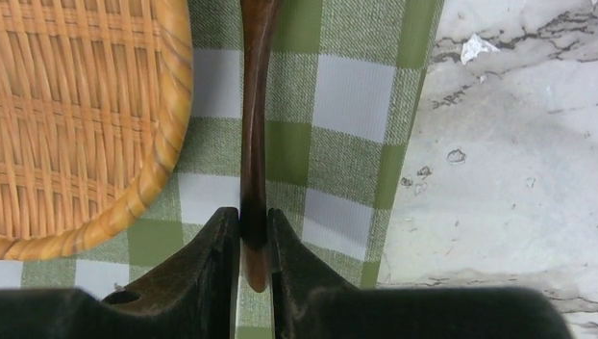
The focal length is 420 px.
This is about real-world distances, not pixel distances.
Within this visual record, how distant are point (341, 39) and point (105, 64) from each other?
72mm

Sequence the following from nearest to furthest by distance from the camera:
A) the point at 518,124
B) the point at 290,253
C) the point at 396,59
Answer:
the point at 290,253 < the point at 396,59 < the point at 518,124

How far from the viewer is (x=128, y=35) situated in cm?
11.5

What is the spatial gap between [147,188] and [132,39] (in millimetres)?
47

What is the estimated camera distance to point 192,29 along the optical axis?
12.9 cm

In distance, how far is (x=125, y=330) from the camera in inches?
1.66

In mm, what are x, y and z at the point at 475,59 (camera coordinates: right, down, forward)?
(54, -34, 132)

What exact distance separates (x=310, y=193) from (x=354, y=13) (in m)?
0.06

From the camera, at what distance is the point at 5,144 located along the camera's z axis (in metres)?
0.14

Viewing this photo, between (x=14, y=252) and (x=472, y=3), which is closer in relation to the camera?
(x=472, y=3)

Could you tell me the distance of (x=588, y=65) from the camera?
131mm

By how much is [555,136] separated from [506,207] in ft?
0.10

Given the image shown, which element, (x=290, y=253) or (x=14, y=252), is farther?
(x=14, y=252)

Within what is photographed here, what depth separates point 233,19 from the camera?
0.416 ft

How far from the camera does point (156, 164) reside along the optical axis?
0.422 ft

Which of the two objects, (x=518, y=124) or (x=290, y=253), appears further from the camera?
(x=518, y=124)

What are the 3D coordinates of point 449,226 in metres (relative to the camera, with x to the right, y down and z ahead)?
(0.058, 0.022, 0.166)

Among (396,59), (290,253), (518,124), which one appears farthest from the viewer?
(518,124)

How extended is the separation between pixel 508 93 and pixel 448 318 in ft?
0.41

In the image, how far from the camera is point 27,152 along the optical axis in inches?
5.64

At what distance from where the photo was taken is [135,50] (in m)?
0.12

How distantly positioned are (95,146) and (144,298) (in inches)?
3.35

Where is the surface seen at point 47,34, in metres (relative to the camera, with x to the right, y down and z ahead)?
(-0.078, -0.042, 0.122)
